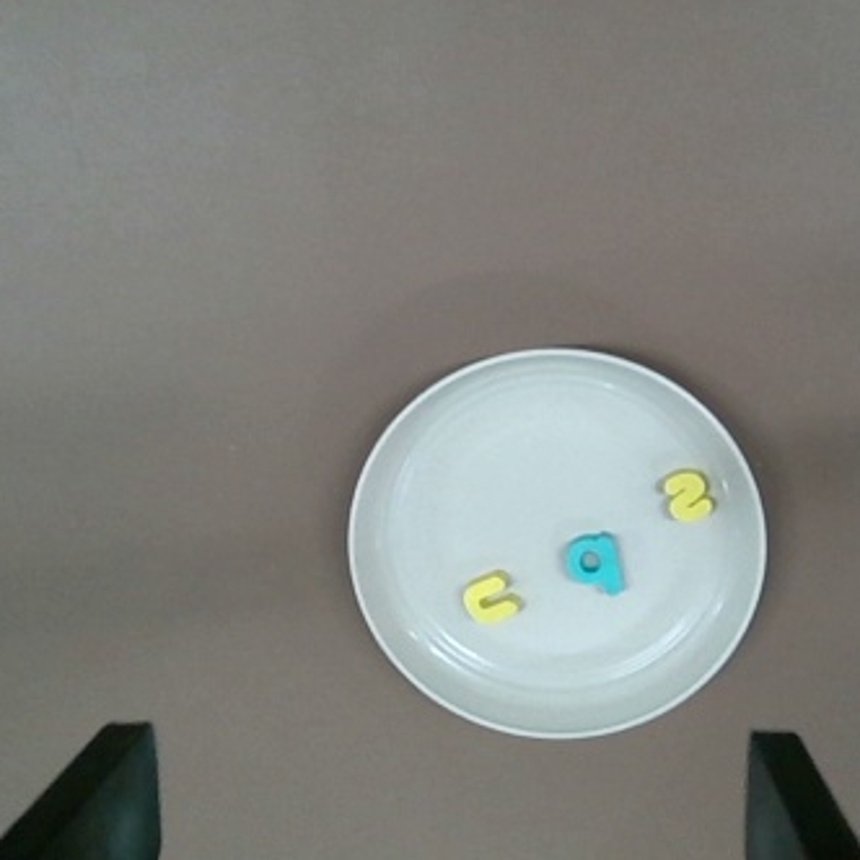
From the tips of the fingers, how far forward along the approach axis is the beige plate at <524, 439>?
About 32.3 cm
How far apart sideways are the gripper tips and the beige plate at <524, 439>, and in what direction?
1.3 cm right
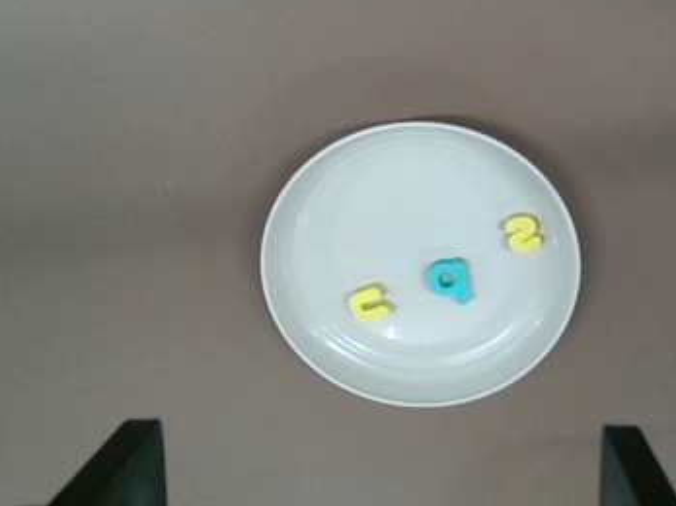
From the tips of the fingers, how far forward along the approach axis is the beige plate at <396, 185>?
About 31.1 cm
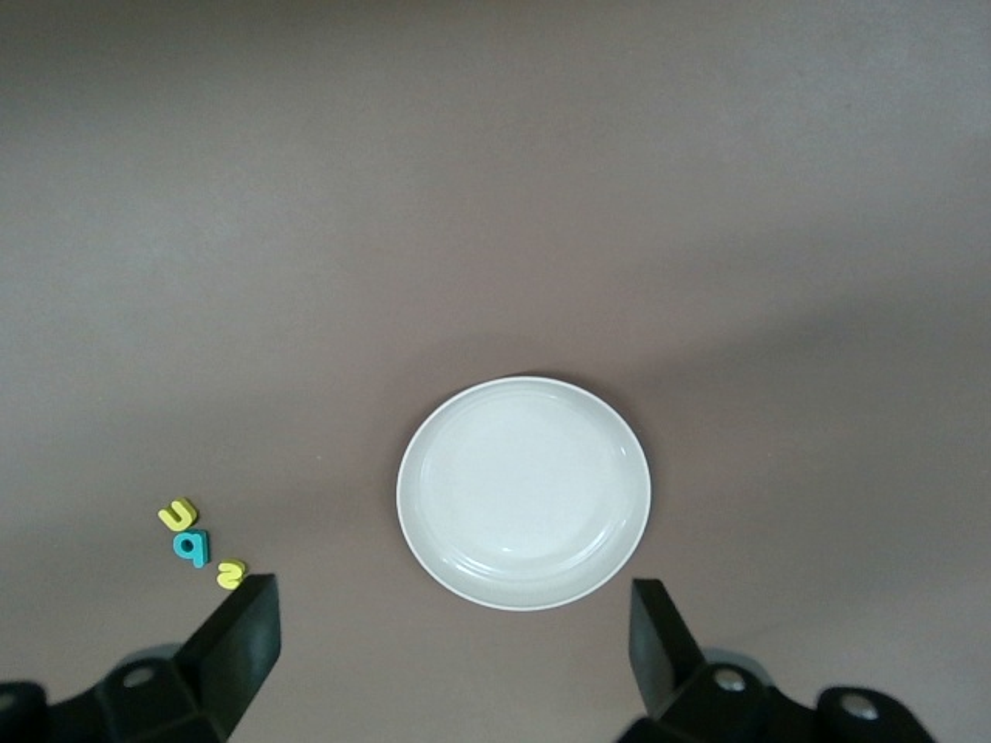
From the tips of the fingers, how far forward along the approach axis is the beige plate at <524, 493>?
About 31.8 cm
